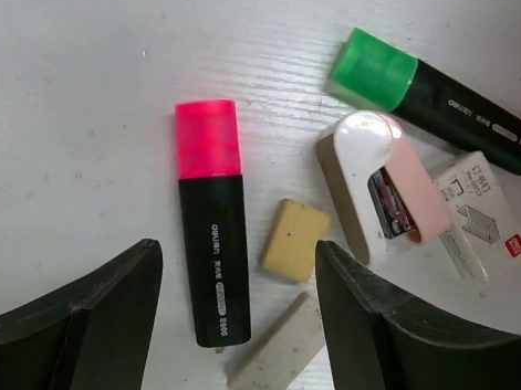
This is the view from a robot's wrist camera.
[request] If the green marker near (375,71) were pushed toward the right edge of the photo, would it get horizontally farther from the pink-capped marker near (210,183)?
1) no 2) yes
[reply] 2
[request] After a 180-degree roll of the camera about its lens axis, is the green marker near (375,71) pictured to the right or left of the small white block near (293,341)?
1) right 2) left
[reply] 2
[request] Filling the blank in 'the small white block near (293,341) is to the ___ of the pink-capped marker near (210,183)', which word makes it true, right or left?
1) right 2) left
[reply] 1
